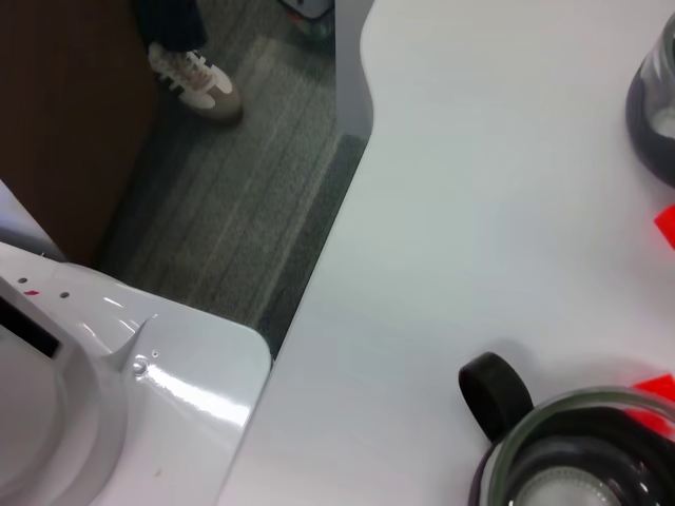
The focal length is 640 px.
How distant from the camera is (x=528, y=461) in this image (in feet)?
0.698

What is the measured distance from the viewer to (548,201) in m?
0.266

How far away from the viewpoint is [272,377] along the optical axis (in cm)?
23.3

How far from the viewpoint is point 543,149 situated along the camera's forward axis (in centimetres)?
27.7

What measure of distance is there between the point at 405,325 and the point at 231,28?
37.05 inches

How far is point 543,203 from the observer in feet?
0.872

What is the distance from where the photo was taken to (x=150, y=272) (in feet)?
2.952

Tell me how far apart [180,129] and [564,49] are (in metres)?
0.787

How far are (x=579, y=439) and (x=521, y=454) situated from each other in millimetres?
21

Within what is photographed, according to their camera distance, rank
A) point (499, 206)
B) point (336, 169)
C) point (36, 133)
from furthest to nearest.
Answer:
point (336, 169)
point (36, 133)
point (499, 206)

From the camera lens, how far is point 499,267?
0.831ft

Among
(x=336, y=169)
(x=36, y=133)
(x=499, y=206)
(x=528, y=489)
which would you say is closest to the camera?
(x=528, y=489)

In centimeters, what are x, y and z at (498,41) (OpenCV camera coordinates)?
(7.2, -10.0, 30.2)

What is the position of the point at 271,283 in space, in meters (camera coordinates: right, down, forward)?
(-0.101, 0.040, 0.889)

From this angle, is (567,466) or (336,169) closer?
(567,466)

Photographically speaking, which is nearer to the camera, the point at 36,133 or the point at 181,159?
the point at 36,133

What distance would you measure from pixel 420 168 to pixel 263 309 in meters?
0.628

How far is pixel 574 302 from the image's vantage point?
24.8 centimetres

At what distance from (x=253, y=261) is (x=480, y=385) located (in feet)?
2.338

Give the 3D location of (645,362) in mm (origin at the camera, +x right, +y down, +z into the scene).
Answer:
(112, 40, 238)

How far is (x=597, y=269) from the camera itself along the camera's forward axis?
9.99 inches

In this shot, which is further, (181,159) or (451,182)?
(181,159)

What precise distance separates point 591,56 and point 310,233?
2.119ft
